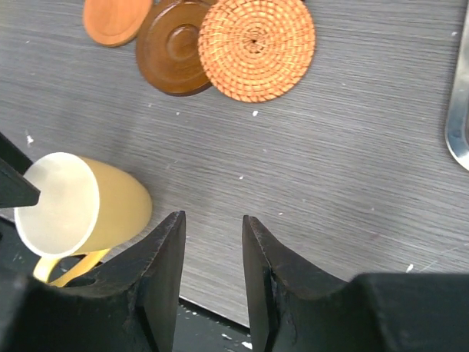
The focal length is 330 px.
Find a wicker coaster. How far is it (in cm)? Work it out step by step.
Position in the image: (257, 32)
Endpoints: (199, 51), (313, 51)
Size in the image = 313 - 199 = 114 px
Actual size: about 10.5 cm
Depth = focal length * actual size / size in the image = 330 * 10.5 / 114 = 30.4 cm
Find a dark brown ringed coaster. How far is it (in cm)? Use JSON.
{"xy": [171, 69], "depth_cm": 33.9}
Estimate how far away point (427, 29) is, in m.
0.275
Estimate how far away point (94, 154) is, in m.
0.370
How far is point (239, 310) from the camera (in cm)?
30.5
